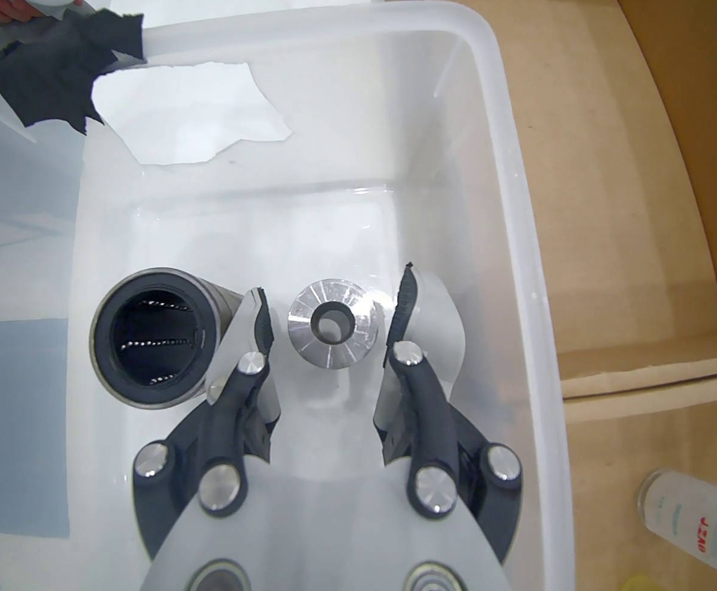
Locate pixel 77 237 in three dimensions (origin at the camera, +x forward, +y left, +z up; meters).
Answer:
(0.168, 0.182, 0.038)

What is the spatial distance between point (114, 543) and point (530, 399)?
0.767 ft

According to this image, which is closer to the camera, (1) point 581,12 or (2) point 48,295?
(2) point 48,295

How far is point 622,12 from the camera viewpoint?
21.0 cm

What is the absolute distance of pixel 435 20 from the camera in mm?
89

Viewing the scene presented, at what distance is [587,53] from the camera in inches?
7.93

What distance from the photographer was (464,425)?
0.081 m

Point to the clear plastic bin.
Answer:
[506, 135]

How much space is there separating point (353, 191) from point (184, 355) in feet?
0.432

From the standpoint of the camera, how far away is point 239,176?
6.33 inches

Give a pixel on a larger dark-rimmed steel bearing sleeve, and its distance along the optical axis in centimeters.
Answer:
[145, 339], 11.2 centimeters

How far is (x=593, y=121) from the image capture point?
19.4cm

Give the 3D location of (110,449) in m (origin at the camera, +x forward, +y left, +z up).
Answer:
(0.155, 0.146, -0.091)

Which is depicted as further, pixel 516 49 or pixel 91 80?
pixel 516 49

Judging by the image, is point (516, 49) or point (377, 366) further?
point (516, 49)

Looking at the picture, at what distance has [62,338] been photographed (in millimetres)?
159

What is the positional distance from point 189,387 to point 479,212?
4.56 inches

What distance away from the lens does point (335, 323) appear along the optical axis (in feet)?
0.381

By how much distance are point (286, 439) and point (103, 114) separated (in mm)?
179
